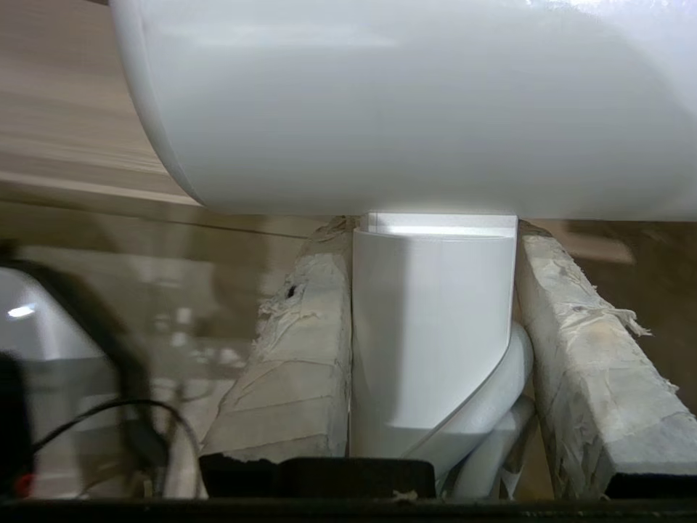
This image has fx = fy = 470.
* **the surface at (114,110) or the surface at (181,423) in front:** the surface at (114,110)
* **the surface at (77,423) camera distance:** 57.7 centimetres
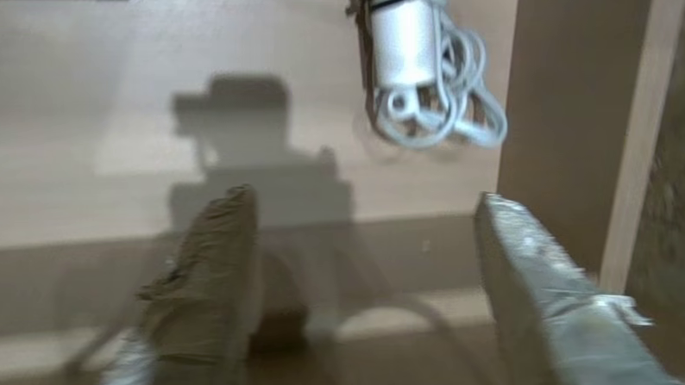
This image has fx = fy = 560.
* **the surface at (490,57) or the hair dryer seen at (405,33) in front:** the hair dryer seen at (405,33)
* **the surface at (28,99) camera distance:** 32.2 centimetres
